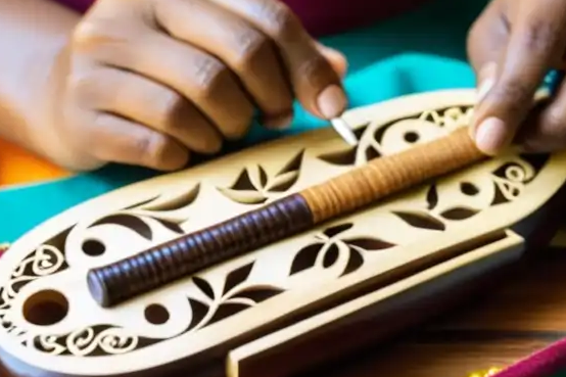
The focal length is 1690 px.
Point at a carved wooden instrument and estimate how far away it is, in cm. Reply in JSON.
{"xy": [258, 262], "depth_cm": 65.6}
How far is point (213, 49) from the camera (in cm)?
69.4
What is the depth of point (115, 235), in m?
0.661
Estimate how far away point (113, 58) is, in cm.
70.2
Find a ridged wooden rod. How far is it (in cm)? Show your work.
Location: (281, 219)
Endpoints: (90, 291), (472, 143)
Apparent span = sqrt((472 - 90)^2 + (291 - 143)^2) = 410 px
Physical span: about 16.2 cm
Depth = focal length * physical span / apparent span = 1690 * 16.2 / 410 = 66.8 cm
